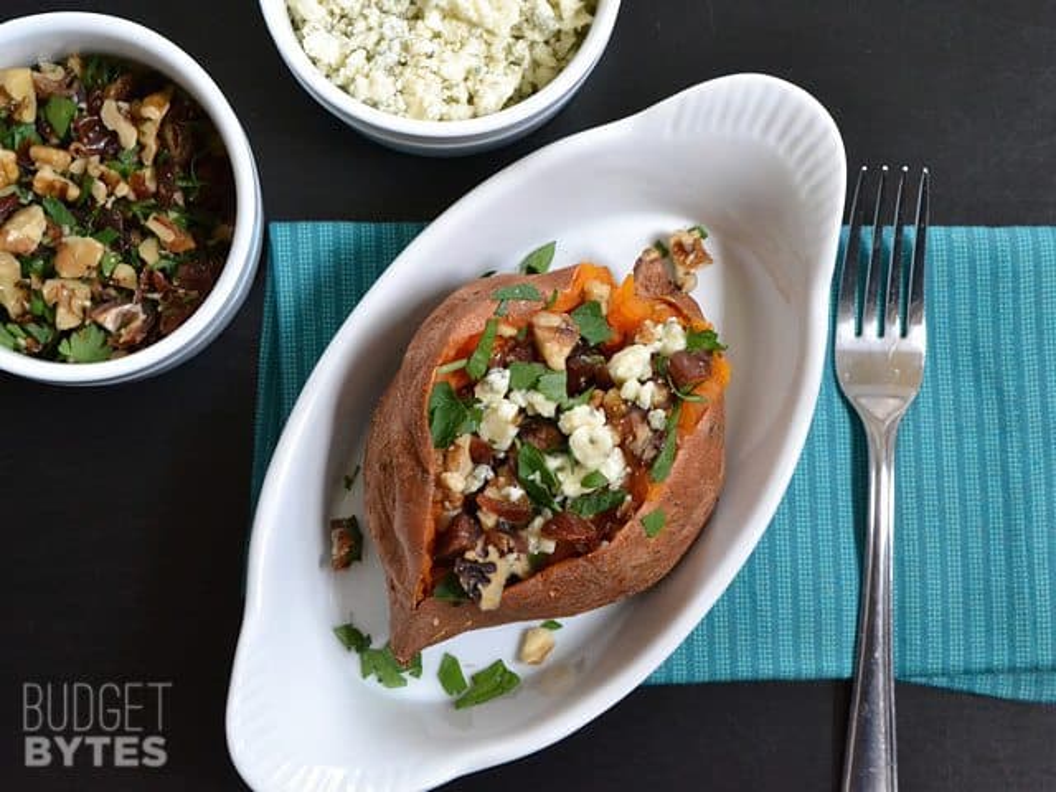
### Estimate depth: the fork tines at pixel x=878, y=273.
455 millimeters

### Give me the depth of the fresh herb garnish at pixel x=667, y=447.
405 millimeters

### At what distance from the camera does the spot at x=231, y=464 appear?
473 millimeters

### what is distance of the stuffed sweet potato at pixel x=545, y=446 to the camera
403 millimeters

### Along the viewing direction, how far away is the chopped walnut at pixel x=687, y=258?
449 millimeters

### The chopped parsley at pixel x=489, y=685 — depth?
446 millimeters

